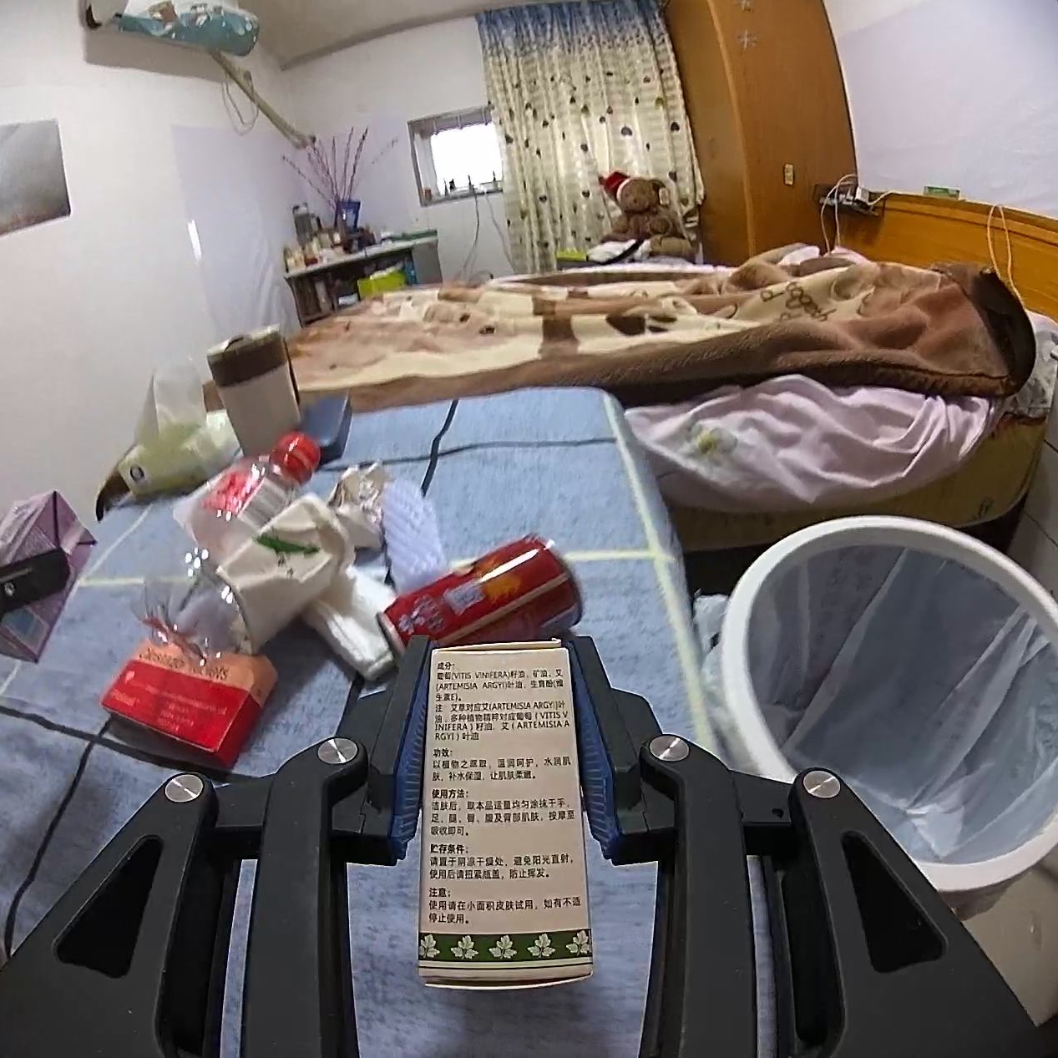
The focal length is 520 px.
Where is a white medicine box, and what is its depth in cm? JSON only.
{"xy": [504, 808], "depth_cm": 8.5}
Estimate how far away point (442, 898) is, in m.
0.072
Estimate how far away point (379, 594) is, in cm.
27.5
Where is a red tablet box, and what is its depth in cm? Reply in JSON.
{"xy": [189, 700], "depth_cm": 21.9}
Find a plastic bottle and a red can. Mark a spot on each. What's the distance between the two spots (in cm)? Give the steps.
Plastic bottle: at (240, 508), depth ≈ 24.4 cm
Red can: at (486, 599), depth ≈ 21.7 cm
Gap across the image ≈ 13.4 cm
Depth gap = 24.4 - 21.7 = 2.7 cm
Total distance = √(gap across the image² + depth gap²) = √(13.4² + 2.7²) = 13.7 cm
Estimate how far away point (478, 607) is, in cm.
21.5
